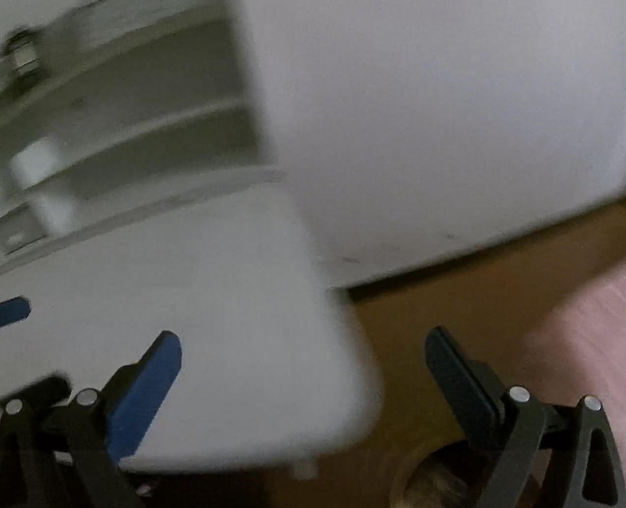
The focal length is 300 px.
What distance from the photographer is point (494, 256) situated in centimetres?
117.2

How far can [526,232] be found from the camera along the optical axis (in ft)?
4.00

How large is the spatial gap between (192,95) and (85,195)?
14.00 inches

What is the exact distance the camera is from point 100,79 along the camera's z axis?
0.43m

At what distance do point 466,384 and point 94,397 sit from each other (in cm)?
10.8

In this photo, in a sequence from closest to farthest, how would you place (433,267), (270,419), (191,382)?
(270,419) → (191,382) → (433,267)

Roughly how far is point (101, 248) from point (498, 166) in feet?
3.48

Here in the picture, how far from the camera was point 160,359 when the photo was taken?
0.09m

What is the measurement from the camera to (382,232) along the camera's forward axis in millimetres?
885

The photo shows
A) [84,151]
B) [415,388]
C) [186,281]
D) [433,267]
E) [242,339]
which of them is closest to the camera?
[242,339]

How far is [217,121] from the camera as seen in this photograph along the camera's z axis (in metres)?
0.56

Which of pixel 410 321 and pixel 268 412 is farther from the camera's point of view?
pixel 410 321

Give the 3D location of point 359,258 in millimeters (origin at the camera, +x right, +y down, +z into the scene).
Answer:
(152, 16, 984)

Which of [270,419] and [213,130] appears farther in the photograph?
[213,130]

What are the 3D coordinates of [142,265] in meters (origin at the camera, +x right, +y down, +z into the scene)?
(-0.211, 0.015, 0.334)

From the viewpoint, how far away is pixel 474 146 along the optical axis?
75.0 centimetres

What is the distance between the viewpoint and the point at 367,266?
1.03m

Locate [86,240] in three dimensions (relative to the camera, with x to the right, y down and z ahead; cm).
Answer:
(-38.5, -2.2, 41.0)

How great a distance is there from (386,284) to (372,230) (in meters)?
0.37

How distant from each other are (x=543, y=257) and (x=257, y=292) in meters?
1.39

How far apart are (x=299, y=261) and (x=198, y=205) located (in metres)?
0.21

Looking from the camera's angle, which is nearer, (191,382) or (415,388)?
(191,382)

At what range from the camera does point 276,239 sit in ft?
1.10
